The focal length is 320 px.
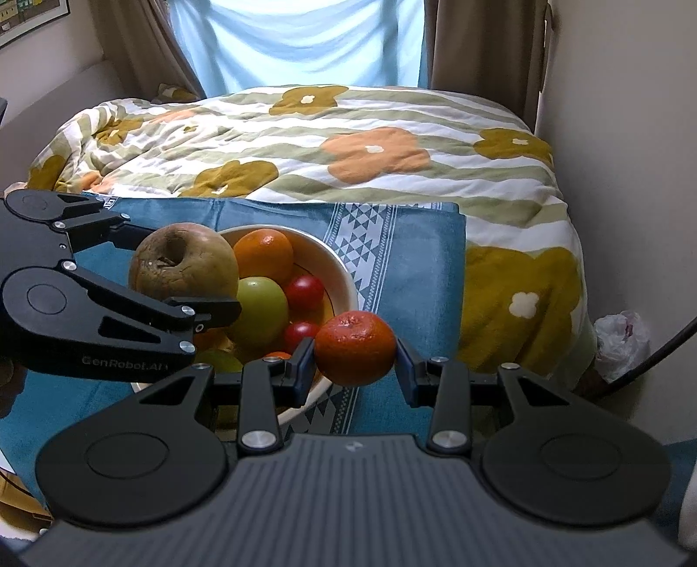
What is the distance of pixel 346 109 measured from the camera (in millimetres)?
996

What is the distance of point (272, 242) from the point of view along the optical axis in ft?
0.880

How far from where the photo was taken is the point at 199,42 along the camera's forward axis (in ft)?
4.222

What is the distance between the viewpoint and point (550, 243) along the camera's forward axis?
515mm

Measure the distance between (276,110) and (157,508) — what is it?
1228mm

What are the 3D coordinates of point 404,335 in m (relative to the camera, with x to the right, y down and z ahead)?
(0.041, 0.052, 0.249)

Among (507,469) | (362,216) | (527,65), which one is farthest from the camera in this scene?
(527,65)

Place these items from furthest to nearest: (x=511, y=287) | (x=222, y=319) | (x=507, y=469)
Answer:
1. (x=511, y=287)
2. (x=222, y=319)
3. (x=507, y=469)

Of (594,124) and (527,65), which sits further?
(527,65)

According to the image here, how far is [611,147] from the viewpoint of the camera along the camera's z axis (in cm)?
59.7

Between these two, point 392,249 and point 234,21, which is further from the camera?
point 234,21

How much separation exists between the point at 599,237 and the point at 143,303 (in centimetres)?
95.6

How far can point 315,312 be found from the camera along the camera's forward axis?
26.4 cm

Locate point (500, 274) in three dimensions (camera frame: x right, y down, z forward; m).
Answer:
(0.250, 0.009, 0.510)

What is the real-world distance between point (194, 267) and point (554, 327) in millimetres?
514

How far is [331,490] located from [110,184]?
124.4 cm

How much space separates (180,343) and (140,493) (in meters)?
0.092

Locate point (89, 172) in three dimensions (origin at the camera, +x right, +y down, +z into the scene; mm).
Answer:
(-988, -366, 880)

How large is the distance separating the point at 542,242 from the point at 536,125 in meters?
0.912

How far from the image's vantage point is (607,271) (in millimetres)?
644

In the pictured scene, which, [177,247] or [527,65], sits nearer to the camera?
[177,247]

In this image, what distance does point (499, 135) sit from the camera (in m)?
0.844

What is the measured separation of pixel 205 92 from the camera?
1.518 m
